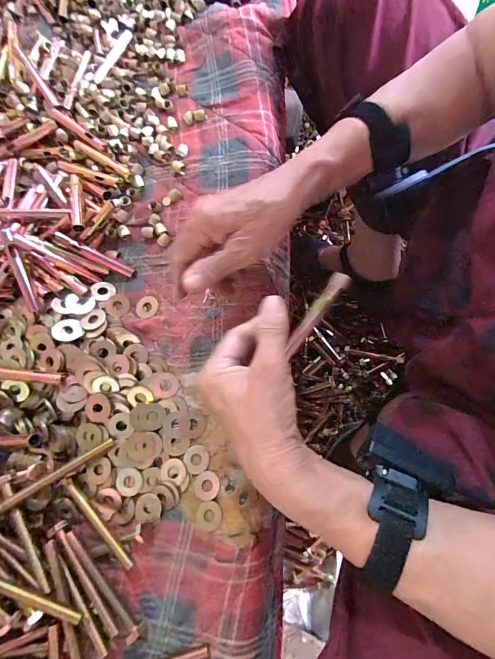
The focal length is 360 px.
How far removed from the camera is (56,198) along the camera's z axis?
41.7cm

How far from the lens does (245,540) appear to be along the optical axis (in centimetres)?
32.7

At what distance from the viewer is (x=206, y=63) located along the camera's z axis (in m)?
0.428

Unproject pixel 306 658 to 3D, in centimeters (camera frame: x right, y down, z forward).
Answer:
(10.9, 54.6, 61.7)

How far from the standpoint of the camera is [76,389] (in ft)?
1.236

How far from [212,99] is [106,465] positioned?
0.416 m

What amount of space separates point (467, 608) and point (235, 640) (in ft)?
0.671

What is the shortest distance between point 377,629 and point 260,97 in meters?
0.500

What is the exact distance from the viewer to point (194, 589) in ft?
1.088

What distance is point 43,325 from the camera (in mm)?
388

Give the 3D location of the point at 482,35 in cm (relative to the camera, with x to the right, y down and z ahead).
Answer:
(18.2, -22.8, 23.7)

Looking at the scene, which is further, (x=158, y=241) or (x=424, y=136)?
(x=158, y=241)

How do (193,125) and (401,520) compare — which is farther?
(193,125)

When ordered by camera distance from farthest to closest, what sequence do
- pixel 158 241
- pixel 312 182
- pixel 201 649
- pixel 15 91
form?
pixel 15 91
pixel 158 241
pixel 201 649
pixel 312 182

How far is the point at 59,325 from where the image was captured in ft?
1.276

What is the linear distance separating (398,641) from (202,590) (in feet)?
0.550

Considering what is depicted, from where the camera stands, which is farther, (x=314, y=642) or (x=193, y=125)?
(x=314, y=642)

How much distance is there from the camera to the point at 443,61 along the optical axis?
257mm

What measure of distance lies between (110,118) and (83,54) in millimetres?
108

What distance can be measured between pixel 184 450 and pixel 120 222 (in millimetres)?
259

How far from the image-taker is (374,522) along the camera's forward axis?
0.218 metres

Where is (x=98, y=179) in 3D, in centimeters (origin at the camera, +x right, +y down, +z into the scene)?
(-16.0, -17.2, 42.4)

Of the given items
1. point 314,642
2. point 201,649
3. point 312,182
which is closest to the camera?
point 312,182
